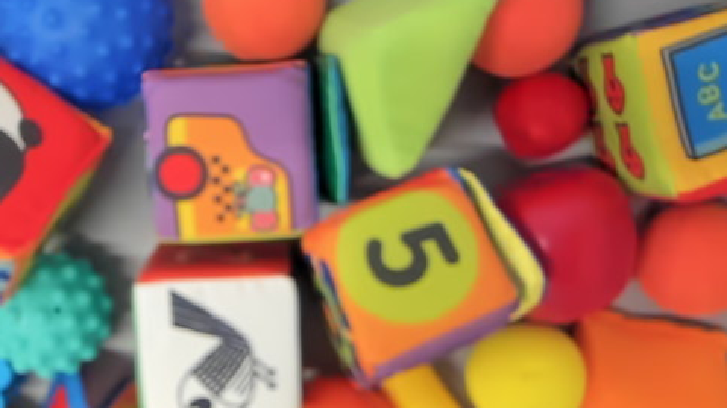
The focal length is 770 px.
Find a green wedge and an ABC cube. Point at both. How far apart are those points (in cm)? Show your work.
Green wedge: at (409, 59), depth ≈ 33.9 cm
ABC cube: at (677, 97), depth ≈ 35.5 cm
Gap in the image plane ≈ 12.7 cm
Depth gap = 35.5 - 33.9 = 1.6 cm
Distance = sqrt(gap in the image plane^2 + depth gap^2) = sqrt(12.7^2 + 1.6^2) = 12.8 cm
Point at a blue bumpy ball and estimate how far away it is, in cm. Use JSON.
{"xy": [82, 8], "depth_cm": 33.4}
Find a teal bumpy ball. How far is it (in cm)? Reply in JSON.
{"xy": [52, 313], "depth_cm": 39.2}
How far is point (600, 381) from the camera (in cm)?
41.9
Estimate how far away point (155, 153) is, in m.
0.351
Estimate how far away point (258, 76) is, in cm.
34.4
